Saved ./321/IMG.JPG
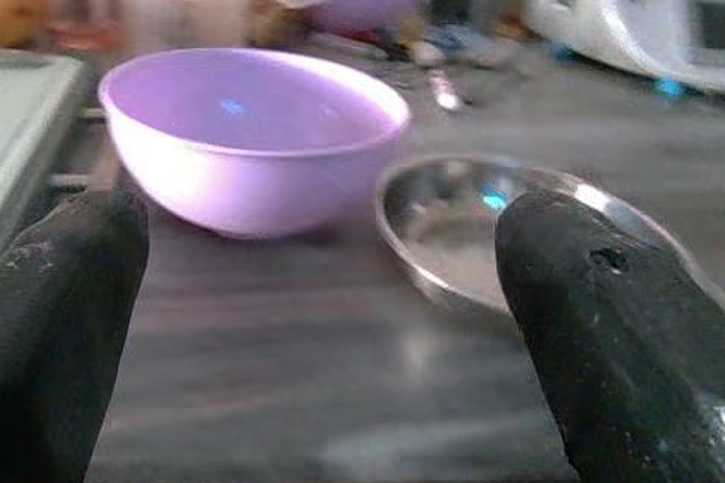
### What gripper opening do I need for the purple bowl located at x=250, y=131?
0.116 m

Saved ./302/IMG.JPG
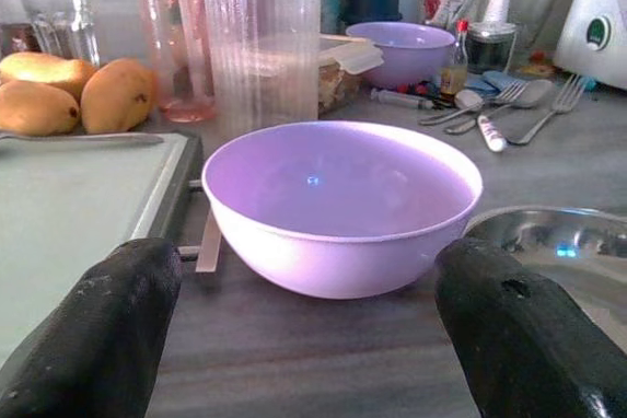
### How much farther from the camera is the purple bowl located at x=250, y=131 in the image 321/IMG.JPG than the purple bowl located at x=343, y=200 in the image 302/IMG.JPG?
0.055 m

